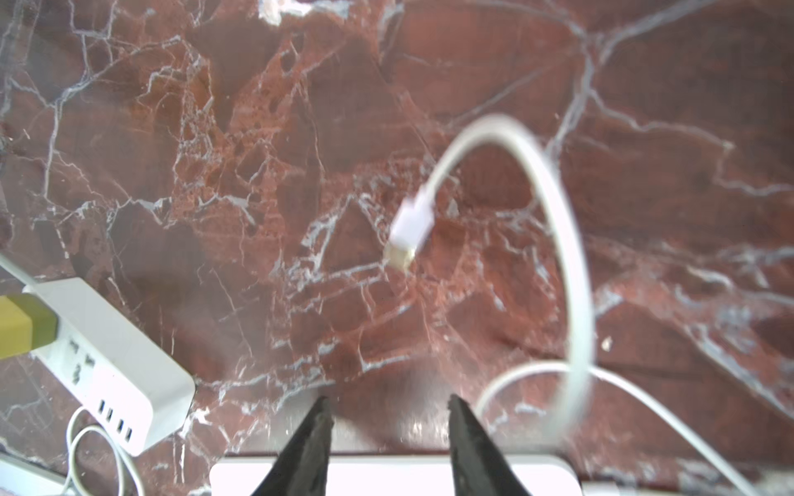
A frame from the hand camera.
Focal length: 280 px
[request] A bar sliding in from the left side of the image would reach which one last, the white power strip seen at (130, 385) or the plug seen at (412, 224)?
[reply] the plug
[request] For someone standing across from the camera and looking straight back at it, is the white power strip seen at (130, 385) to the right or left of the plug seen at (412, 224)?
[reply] right
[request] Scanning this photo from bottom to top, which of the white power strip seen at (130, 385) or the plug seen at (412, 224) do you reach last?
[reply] the plug
